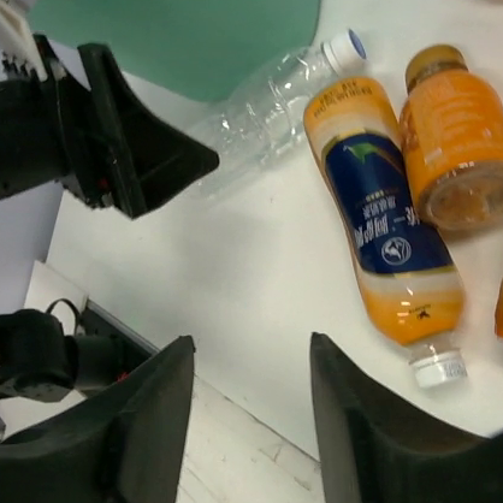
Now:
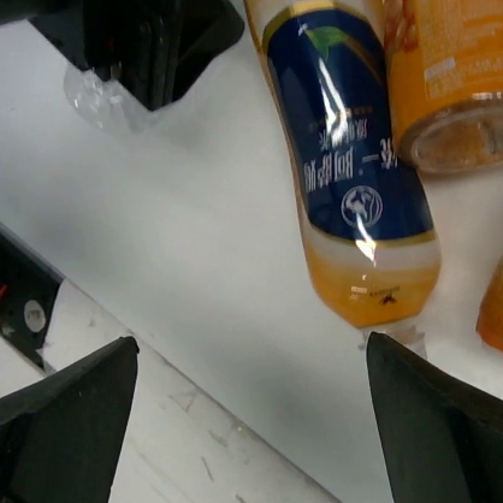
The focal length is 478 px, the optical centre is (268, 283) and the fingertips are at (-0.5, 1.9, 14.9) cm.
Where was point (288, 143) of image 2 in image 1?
[343, 220]
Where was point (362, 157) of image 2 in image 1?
[394, 219]
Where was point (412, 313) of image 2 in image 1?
[446, 329]
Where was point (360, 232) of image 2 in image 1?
[397, 268]
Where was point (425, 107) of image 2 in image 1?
[428, 178]
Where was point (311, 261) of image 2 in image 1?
[365, 298]
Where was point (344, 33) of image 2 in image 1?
[374, 146]
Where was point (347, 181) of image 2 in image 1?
[384, 235]
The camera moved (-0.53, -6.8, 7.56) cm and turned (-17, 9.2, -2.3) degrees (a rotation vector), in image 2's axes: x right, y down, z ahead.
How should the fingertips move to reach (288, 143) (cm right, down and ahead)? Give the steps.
In image 1: (343, 220)
Lens distortion: small
Corrected for the turn = (343, 220) rotated by (17, -9.2, 2.3) degrees = (274, 69)
Parallax in y = 69 − 143 = -74 px
Pixels from centre = 69 − 283 = -214 px
Depth = (focal length × move down − pixels from centre × move ahead) / parallax = (478 × (-6.8) − (-214) × 7.56) / (-74) = (-3250.4 − (-1617.84)) / (-74) = -1632.56 / (-74) = 22.1 cm
Right of the camera = (x − centre x) × depth / focal length = (288 − 268) × 22.1 / 478 = 0.9 cm
Down from the camera = (y − centre y) × depth / focal length = (143 − 283) × 22.1 / 478 = -6.5 cm
Offset = (right, down, depth) − fingertips = (0.9, -6.5, 22.1) − (-0.5, 1.9, 14.9) = (1.4, -8.4, 7.2) cm
Between the fingers? no
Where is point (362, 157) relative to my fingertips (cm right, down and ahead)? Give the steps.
In image 1: (394, 219)
Lens distortion: small
Corrected for the turn = (394, 219) rotated by (17, -9.2, 2.3) degrees = (327, 72)
Parallax in y = 72 − 157 = -85 px
Pixels from centre = 72 − 283 = -211 px
Depth = (focal length × move down − pixels from centre × move ahead) / parallax = (478 × (-6.8) − (-211) × 7.56) / (-85) = (-3250.4 − (-1595.16)) / (-85) = -1655.24 / (-85) = 19.5 cm
Right of the camera = (x − centre x) × depth / focal length = (362 − 268) × 19.5 / 478 = 3.8 cm
Down from the camera = (y − centre y) × depth / focal length = (157 − 283) × 19.5 / 478 = -5.1 cm
Offset = (right, down, depth) − fingertips = (3.8, -5.1, 19.5) − (-0.5, 1.9, 14.9) = (4.3, -7.0, 4.6) cm
Between the fingers? no
